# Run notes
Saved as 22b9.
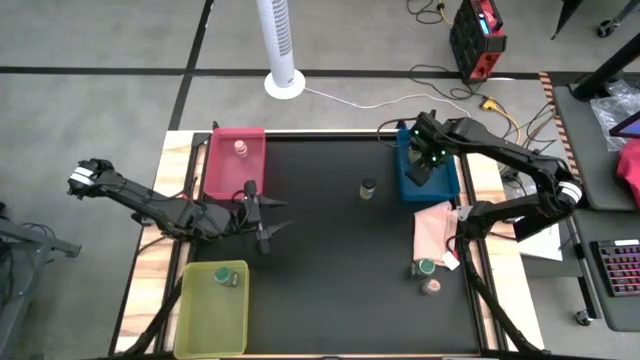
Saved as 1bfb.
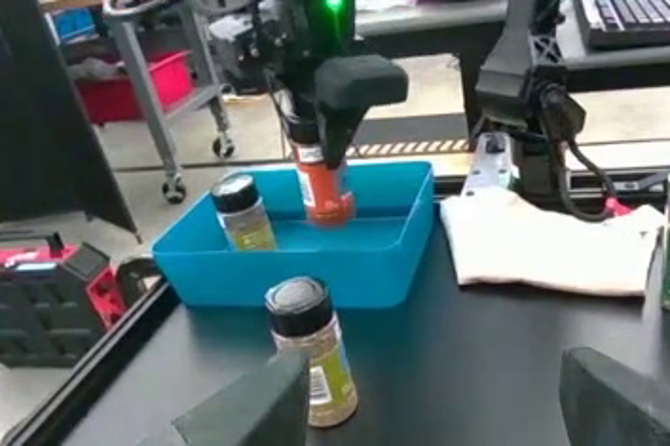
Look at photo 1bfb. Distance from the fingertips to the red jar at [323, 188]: 448 millimetres.
